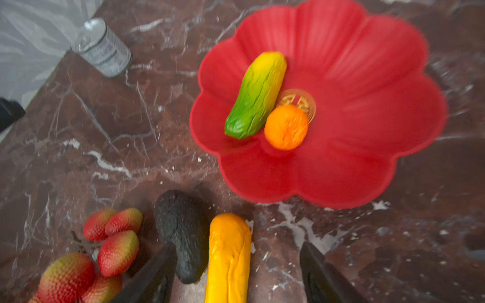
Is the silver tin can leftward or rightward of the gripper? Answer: left
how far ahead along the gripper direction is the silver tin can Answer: 292 millimeters
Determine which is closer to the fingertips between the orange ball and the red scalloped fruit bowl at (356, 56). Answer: the orange ball
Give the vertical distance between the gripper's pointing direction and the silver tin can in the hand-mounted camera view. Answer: 111 millimeters up
